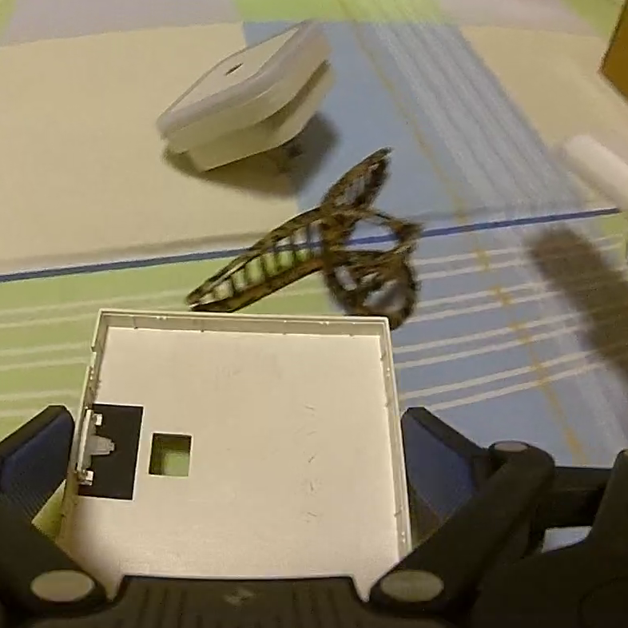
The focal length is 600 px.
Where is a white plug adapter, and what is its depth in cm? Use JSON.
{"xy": [244, 103], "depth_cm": 20.7}
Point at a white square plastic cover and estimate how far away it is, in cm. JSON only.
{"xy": [244, 427], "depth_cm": 15.6}
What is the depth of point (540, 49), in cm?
35.0
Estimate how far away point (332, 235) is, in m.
0.220
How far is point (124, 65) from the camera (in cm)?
30.1
